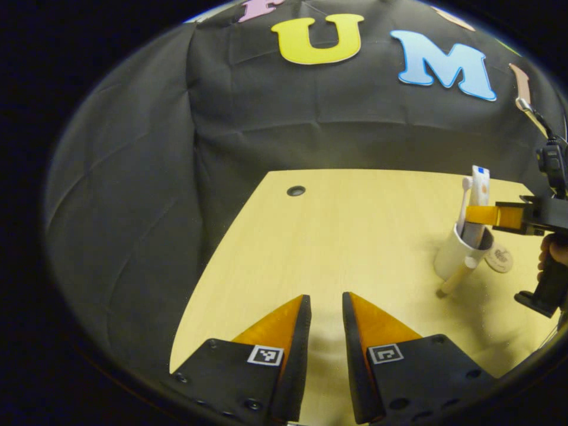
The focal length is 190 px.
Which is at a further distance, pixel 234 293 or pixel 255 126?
pixel 255 126

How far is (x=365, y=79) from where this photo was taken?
1.451 ft

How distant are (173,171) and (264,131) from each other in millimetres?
441

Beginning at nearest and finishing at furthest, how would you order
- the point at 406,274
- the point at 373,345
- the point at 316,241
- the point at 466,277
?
the point at 373,345, the point at 466,277, the point at 406,274, the point at 316,241

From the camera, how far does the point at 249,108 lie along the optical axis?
64.3 cm

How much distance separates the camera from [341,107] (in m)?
0.543

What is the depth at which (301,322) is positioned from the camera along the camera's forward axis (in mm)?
102

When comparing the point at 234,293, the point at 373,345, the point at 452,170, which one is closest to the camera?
the point at 373,345

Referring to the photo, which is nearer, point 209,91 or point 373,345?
point 373,345

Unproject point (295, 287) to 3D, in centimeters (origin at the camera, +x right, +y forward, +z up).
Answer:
(1.7, 32.6, -15.7)

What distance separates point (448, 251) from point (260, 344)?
0.329m

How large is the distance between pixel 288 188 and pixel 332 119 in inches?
12.73

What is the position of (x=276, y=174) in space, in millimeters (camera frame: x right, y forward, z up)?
(-33, 737, 171)

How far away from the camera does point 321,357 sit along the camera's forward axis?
0.671ft

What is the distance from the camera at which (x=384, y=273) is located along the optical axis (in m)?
0.302

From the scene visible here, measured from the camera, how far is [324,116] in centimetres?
58.6

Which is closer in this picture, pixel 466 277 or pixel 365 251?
pixel 466 277

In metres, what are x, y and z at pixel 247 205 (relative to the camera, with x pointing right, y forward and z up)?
(-0.119, 0.599, 0.029)

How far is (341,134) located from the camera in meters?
0.608

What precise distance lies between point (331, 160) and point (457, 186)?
493 mm

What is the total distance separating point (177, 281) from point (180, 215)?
353 millimetres

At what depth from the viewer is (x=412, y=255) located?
31.2 cm

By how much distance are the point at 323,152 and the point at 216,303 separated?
64.8 cm
